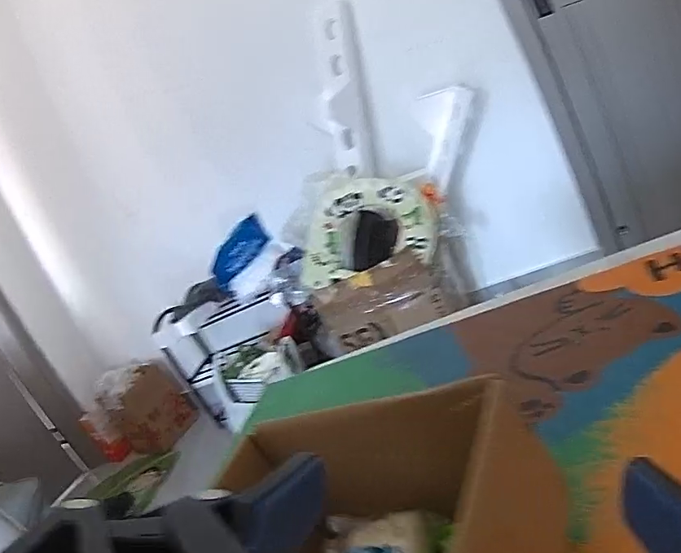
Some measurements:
depth of point <19, 275>
Answer in feet.
Answer: 8.2
please estimate depth for point <112, 292>
Answer in feet.
Answer: 8.1
Looking at this photo, what's the depth of the box at <502, 476>, in feet? Don't guess: give "not visible" if it isn't shown.
Answer: 0.7
